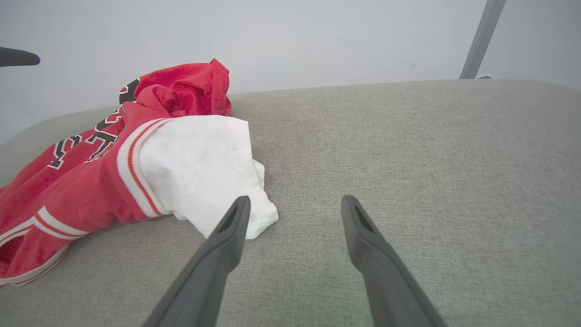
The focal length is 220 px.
real distance the surface at (345, 144) to the surface at (261, 310) (cm):
17.5
the surface at (387, 206) camera distance (cm):
19.3
closer one (the surface at (261, 310), the surface at (368, 185)):
surface at (261, 310)
depth diff the surface at (345, 144) - the surface at (196, 276) (cm):
18.0
the surface at (182, 308) camera depth (cm):
6.0
range the surface at (94, 245) to the surface at (196, 276) (cm):
22.2
